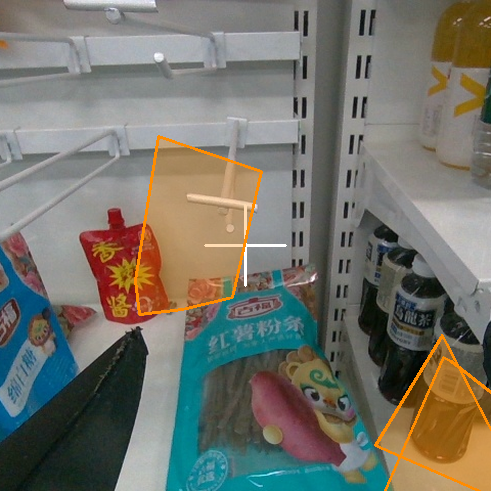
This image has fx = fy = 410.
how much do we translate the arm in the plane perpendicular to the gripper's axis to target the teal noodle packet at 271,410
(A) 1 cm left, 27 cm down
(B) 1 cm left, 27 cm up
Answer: (A) 1 cm left, 27 cm down
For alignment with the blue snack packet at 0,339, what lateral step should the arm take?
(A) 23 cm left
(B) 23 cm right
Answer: (A) 23 cm left
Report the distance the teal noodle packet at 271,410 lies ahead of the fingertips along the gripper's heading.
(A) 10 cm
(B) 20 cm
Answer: (B) 20 cm
